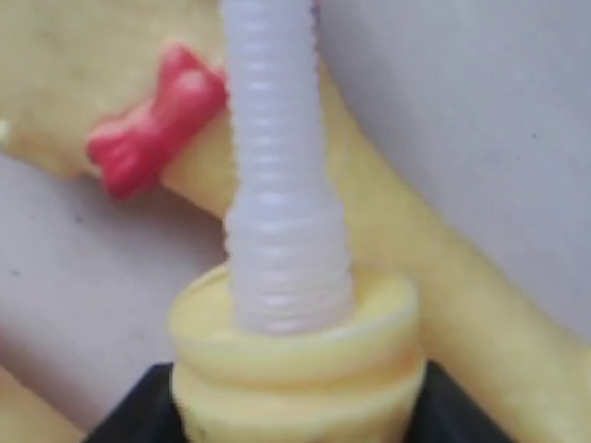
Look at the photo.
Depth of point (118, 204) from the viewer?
17.0 cm.
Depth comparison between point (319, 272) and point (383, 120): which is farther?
Point (383, 120).
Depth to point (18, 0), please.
12.1 cm.
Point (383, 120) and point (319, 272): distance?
8.9 cm.
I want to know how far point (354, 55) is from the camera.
17.4 cm.
